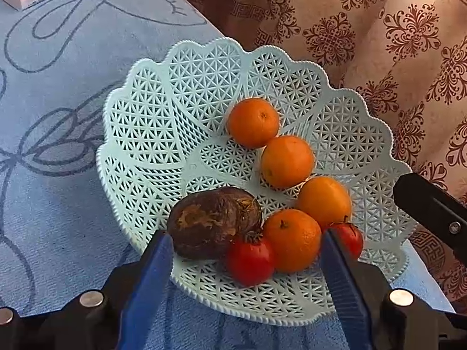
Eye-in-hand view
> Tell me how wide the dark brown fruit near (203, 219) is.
approx. 1.5 inches
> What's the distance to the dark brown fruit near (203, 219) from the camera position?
approx. 6.4 inches
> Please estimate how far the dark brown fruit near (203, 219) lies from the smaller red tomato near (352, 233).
approx. 3.6 inches
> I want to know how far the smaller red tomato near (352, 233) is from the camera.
approx. 7.3 inches
